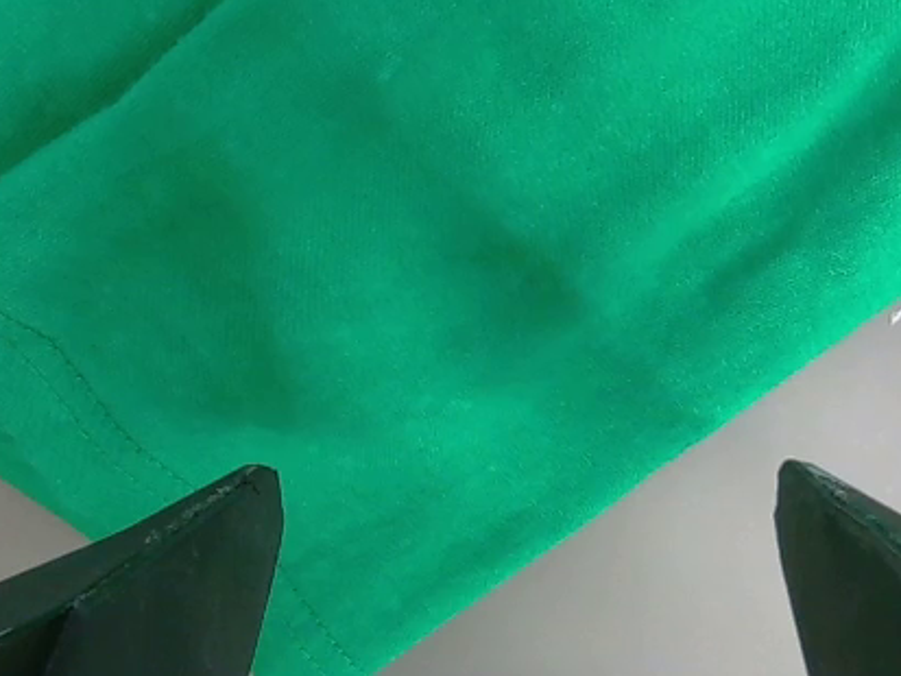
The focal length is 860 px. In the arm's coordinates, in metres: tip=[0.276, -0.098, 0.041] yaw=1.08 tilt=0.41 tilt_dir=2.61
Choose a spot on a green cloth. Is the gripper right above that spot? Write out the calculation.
Green cloth: pixel (428, 184)
Going straight down, the gripper lands at: (524, 419)
Gap right in the image ≈ -0.017 m
Gap up in the image ≈ 0.048 m
Image right, in the arm's axes = (cos(yaw), sin(yaw)) = (cos(1.08), sin(1.08)) = (0.471, 0.882)
Image up, in the arm's axes = (-sin(yaw), cos(yaw)) = (-0.882, 0.471)
Move = gap right × image right + gap up × image up = -0.017 × (0.471, 0.882) + 0.048 × (-0.882, 0.471) = (-0.050, 0.008) m
Target = tip + move = (0.276, -0.098) + (-0.050, 0.008) = (0.226, -0.090) m
Distance to move = √((-0.050)² + 0.008²) = 0.051 m
Lined up (within 0.02 m)? 0.051 ≥ 0.02, so no
